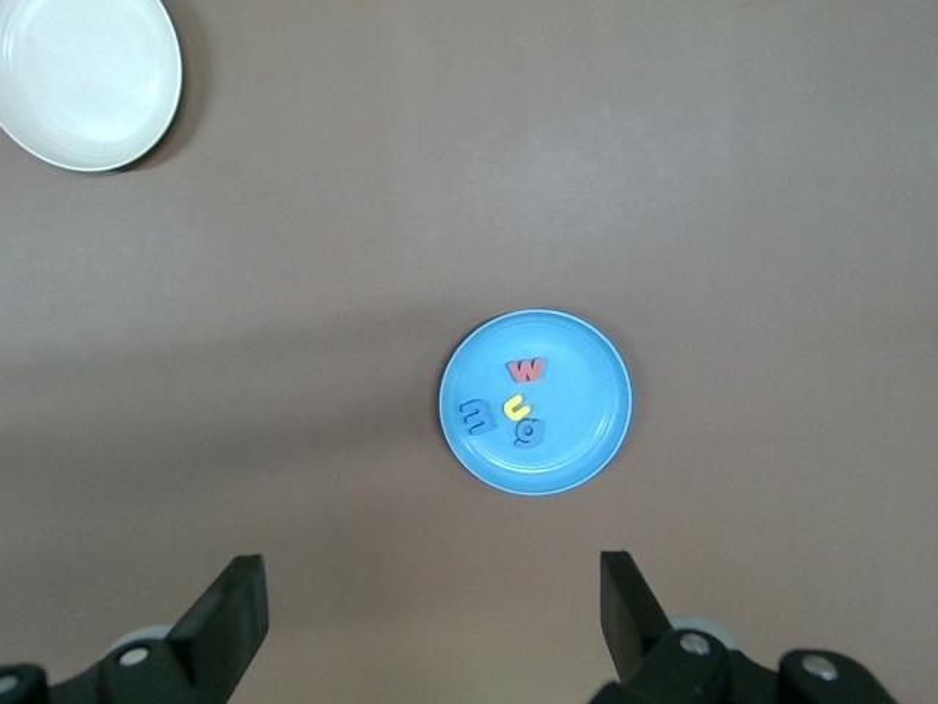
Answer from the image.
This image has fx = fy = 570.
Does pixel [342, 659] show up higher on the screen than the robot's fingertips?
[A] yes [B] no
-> [B] no
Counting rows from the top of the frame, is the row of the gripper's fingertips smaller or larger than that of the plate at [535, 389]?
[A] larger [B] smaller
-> [A] larger
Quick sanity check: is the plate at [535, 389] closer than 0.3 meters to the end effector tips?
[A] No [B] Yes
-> [A] No
